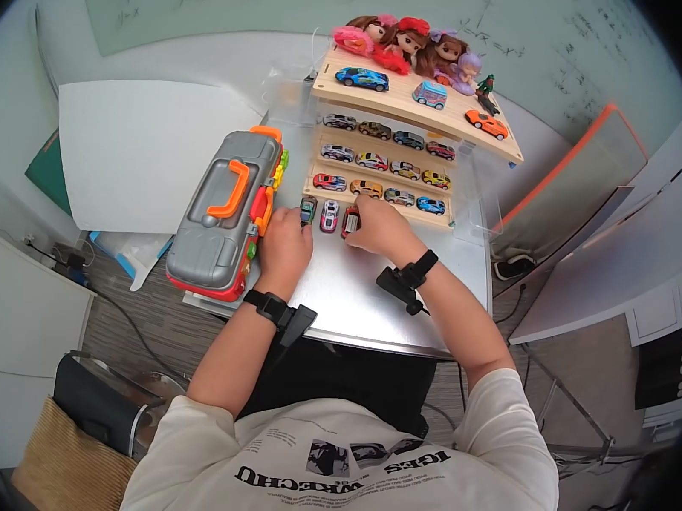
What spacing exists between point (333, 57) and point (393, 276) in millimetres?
367

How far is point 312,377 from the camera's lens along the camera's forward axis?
481mm

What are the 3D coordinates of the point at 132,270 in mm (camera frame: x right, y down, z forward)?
(-1048, 78, 1011)

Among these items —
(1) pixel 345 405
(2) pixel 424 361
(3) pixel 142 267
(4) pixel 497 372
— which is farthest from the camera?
(3) pixel 142 267

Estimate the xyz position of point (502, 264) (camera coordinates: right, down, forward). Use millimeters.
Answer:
(991, 57, 1380)

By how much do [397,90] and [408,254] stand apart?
239 millimetres

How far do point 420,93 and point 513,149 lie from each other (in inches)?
6.75

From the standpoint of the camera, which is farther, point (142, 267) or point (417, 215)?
point (142, 267)

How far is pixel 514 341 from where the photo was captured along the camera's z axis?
1.245 metres

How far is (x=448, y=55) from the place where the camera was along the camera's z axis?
1.007 ft

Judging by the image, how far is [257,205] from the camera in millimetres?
349

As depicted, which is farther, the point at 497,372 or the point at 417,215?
the point at 417,215

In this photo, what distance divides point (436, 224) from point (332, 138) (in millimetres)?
304

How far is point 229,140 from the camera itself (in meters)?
0.372

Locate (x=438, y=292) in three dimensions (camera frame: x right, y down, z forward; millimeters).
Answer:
(140, 53, 357)

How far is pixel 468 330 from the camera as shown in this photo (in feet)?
1.091

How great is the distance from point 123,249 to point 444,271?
1.440 m

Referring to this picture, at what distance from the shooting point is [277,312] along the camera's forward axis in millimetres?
363

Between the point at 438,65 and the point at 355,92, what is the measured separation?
0.611 feet

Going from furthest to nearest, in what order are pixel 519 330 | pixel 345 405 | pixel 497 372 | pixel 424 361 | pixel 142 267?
pixel 519 330
pixel 142 267
pixel 424 361
pixel 345 405
pixel 497 372

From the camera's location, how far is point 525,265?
1.387 metres

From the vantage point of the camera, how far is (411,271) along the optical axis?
1.194 feet

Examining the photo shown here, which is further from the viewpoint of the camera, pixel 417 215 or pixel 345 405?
pixel 417 215
